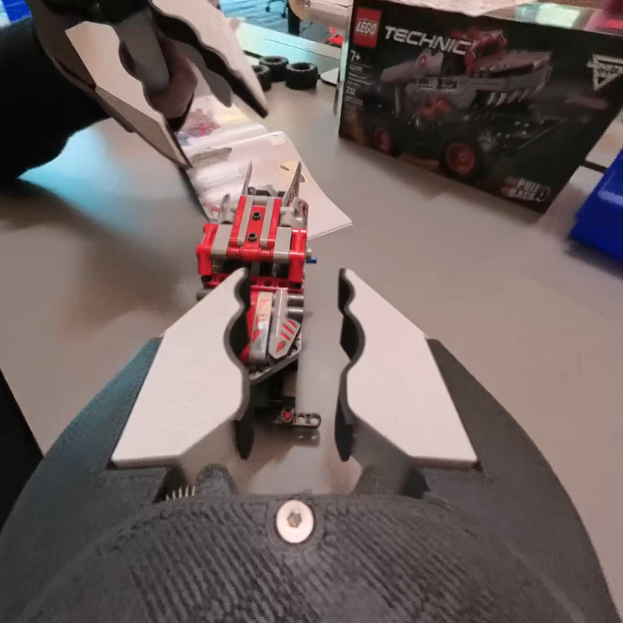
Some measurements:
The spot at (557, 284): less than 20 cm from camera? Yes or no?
no
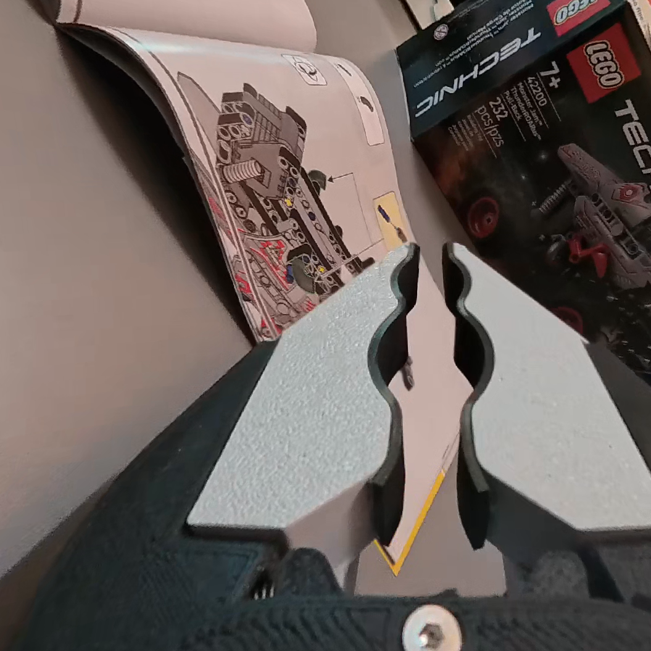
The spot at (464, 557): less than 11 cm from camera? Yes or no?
no
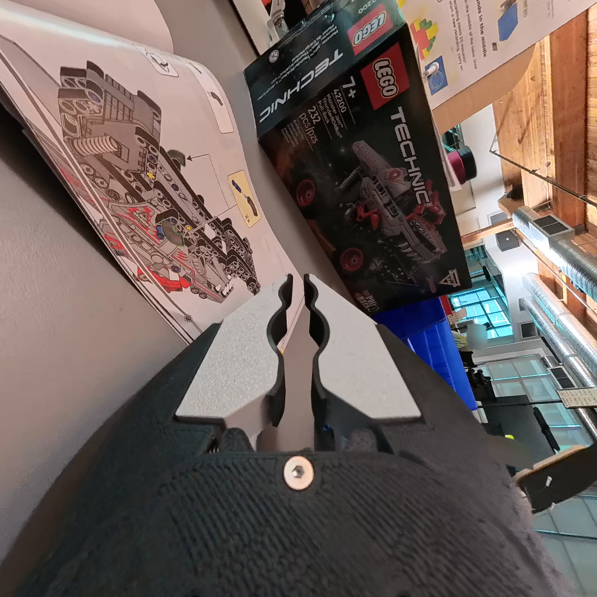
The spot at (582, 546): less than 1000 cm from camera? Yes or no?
yes
